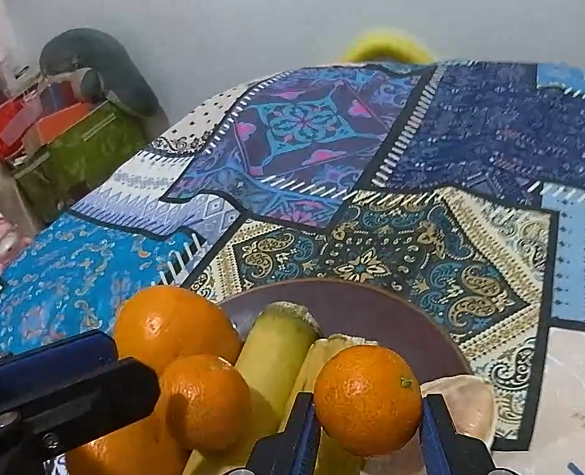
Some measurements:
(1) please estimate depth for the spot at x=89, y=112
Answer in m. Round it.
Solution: 1.32 m from the camera.
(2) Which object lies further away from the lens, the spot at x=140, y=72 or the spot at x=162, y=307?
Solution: Looks like the spot at x=140, y=72.
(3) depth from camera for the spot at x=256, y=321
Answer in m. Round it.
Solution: I'd say 0.19 m.
